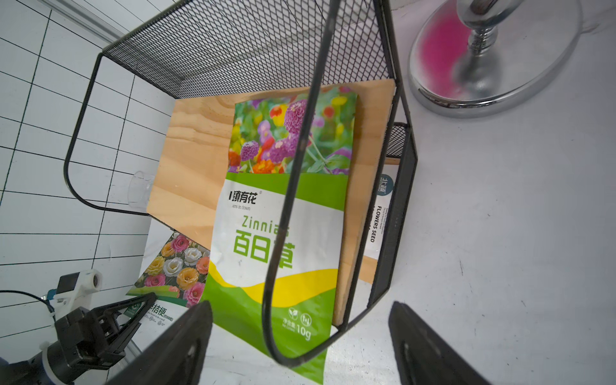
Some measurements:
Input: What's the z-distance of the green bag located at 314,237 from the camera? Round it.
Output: That's 14 centimetres.
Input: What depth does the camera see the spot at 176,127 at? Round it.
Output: The spot at 176,127 sits about 28 centimetres away.
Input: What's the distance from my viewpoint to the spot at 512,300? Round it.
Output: Roughly 21 centimetres.
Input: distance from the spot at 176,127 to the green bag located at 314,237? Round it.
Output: Looks like 24 centimetres.
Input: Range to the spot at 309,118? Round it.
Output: 8 centimetres.
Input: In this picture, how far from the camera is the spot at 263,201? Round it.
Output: That's 17 centimetres.
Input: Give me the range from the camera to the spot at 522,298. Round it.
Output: The camera is 21 centimetres from the spot at 522,298.
